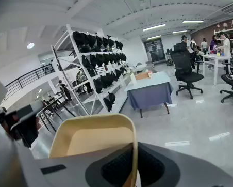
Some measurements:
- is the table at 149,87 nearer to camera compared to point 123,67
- yes
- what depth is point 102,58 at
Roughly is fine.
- 1.6 meters
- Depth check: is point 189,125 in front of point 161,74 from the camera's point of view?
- yes
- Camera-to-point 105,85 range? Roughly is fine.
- 1.6 meters
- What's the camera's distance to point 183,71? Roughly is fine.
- 1.4 meters
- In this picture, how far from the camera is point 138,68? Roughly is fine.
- 2.6 meters
